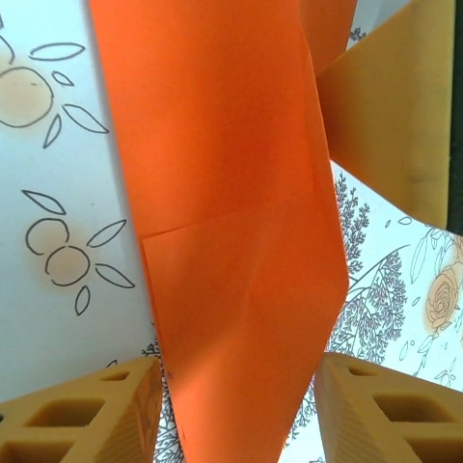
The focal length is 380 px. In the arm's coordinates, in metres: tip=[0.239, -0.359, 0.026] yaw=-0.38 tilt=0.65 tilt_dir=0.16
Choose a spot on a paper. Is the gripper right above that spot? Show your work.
Paper: pixel (234, 241)
Spot straight below the gripper: (211, 353)
Offset right in the picture ≈ 0.006 m
Offset up in the picture ≈ 0.030 m
Picture right, in the arm's axes = (cos(yaw), sin(yaw)) = (cos(-0.38), sin(-0.38)) = (0.929, -0.371)
Picture up, in the arm's axes = (-sin(yaw), cos(yaw)) = (0.371, 0.929)
Move = offset right * picture right + offset up * picture up = 0.006 * (0.929, -0.371) + 0.030 * (0.371, 0.929) = (0.017, 0.026) m
Goal = tip + move = (0.239, -0.359) + (0.017, 0.026) = (0.256, -0.333) m
Length of the move = sqrt(0.017^2 + 0.026^2) = 0.031 m
Lined up (within 0.02 m)? 0.031 >= 0.02, so no
